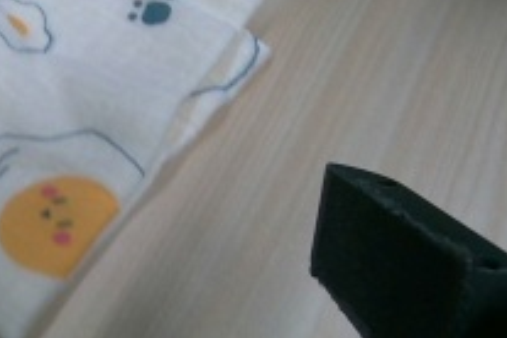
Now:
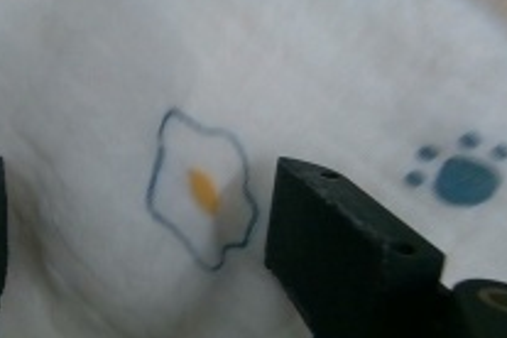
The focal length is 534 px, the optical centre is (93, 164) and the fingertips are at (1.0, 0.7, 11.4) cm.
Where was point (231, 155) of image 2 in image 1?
[37, 12]
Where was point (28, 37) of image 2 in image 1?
out of view
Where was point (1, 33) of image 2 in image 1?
out of view
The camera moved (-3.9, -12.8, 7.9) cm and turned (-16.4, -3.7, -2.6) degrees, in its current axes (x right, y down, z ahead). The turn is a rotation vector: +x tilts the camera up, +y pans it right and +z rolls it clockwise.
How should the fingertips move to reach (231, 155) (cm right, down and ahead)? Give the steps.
Match in image 1: (37, 12)
Lens distortion: small
Corrected for the turn = (37, 12) rotated by (16.4, 3.7, 2.6) degrees = (78, -174)
Disparity in y = -174 − 155 = -329 px
Pixels from centre = -174 − 164 = -338 px
Depth = (focal length × move down − pixels from centre × move ahead) / disparity = (534 × (-12.8) − (-338) × 7.9) / (-329) = (-6835.2 − (-2670.2)) / (-329) = -4165 / (-329) = 12.7 cm
Right of the camera = (x − centre x) × depth / focal length = (231 − 93) × 12.7 / 534 = 3.3 cm
Down from the camera = (y − centre y) × depth / focal length = (155 − 164) × 12.7 / 534 = -0.2 cm
Offset = (right, down, depth) − fingertips = (3.3, -0.2, 12.7) − (1.0, 0.7, 11.4) = (2.3, -0.9, 1.3) cm
Between the fingers? no
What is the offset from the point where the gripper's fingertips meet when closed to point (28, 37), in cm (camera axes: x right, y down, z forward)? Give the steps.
Match in image 1: out of view, so can't triangulate
Depth ≈ 12.9 cm
Right of the camera = (x − centre x) × depth / focal length = (28 − 93) × 12.9 / 534 = -1.6 cm
Down from the camera = (y − centre y) × depth / focal length = (37 − 164) × 12.9 / 534 = -3.1 cm
Offset = (right, down, depth) − fingertips = (-1.6, -3.1, 12.9) − (1.0, 0.7, 11.4) = (-2.6, -3.8, 1.5) cm
Between the fingers? no
